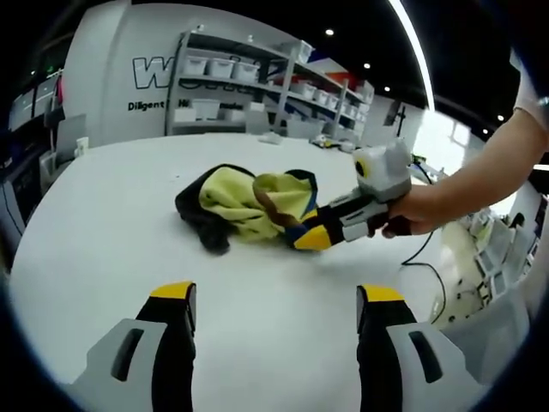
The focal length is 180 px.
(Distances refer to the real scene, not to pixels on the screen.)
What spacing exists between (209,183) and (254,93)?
2.978 m

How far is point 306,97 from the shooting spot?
2.591 m

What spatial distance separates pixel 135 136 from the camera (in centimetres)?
175.2

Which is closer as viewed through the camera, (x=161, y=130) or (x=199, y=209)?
(x=199, y=209)

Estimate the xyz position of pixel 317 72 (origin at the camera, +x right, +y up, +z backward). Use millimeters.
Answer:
(664, 2218, -2396)

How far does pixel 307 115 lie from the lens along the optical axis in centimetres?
348.7

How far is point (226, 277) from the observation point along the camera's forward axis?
0.211 metres

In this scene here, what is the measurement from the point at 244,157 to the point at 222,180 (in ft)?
1.350

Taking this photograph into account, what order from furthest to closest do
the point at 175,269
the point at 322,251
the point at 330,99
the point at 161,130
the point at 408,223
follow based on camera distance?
the point at 330,99
the point at 161,130
the point at 322,251
the point at 408,223
the point at 175,269

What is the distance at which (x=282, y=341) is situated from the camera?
151 mm

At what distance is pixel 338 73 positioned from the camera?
348.3 centimetres

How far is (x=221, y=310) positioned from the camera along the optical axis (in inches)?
6.70

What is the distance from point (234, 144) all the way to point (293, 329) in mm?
813

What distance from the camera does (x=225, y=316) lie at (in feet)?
0.541

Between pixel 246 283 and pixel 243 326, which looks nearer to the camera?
pixel 243 326

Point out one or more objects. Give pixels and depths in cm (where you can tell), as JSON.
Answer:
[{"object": "white table", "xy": [111, 223]}, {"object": "garment", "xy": [249, 206], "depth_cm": 27.5}]

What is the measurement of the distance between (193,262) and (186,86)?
104.03 inches

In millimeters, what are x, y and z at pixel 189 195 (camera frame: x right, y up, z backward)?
(-138, 16, -260)
